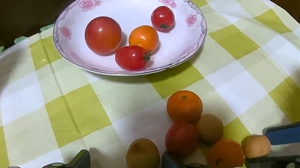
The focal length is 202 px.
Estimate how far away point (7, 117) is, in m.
0.203
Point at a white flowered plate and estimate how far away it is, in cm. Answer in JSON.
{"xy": [195, 40], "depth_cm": 20.4}
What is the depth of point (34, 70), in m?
0.237
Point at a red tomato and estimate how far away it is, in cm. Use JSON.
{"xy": [181, 138], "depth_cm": 15.8}
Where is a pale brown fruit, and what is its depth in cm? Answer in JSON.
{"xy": [257, 146], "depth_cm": 14.8}
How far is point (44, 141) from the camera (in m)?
0.186
